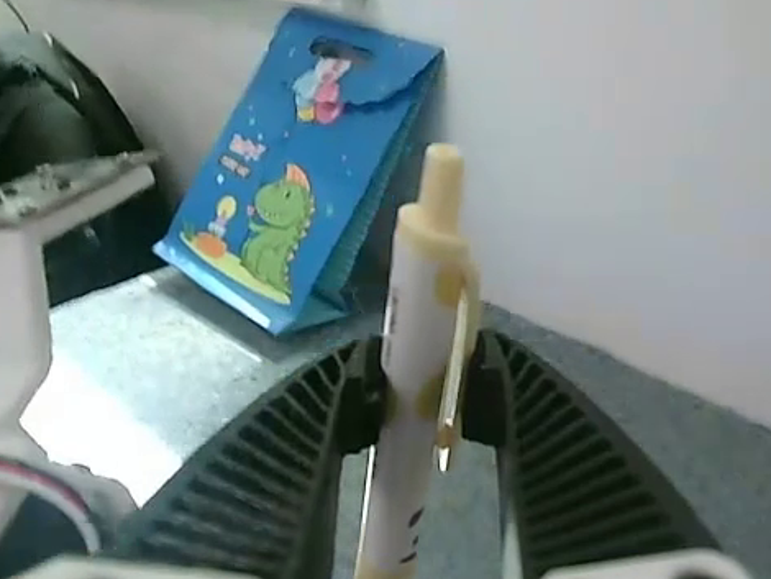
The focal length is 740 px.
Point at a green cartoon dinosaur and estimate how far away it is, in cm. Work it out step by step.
Location: (284, 204)
Edges: (263, 280), (294, 165)
Size in pixels = √((294 - 263)² + (280 - 165)²) = 119 px
Physical size ≈ 9.8 cm
Depth = focal length × physical size / size in pixels = 740 × 9.8 / 119 = 60.9 cm
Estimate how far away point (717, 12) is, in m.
0.435
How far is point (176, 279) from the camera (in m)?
0.658
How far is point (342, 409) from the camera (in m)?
0.108
